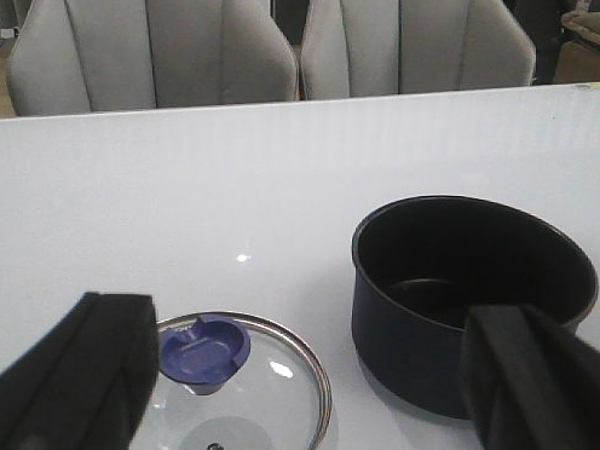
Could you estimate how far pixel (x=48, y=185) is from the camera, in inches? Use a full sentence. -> The depth of pixel (x=48, y=185) is 27 inches.
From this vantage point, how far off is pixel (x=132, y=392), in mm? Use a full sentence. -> Pixel (x=132, y=392) is at a depth of 96 millimeters.
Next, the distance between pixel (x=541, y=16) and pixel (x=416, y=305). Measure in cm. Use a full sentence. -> A straight line from pixel (x=541, y=16) to pixel (x=416, y=305) would be 182 centimeters long.
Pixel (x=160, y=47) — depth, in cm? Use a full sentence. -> The depth of pixel (x=160, y=47) is 109 centimeters.
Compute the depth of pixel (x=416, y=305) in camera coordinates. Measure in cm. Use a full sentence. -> Seen from the camera, pixel (x=416, y=305) lies at a depth of 51 centimeters.
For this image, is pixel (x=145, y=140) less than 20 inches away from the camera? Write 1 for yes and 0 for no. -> 0
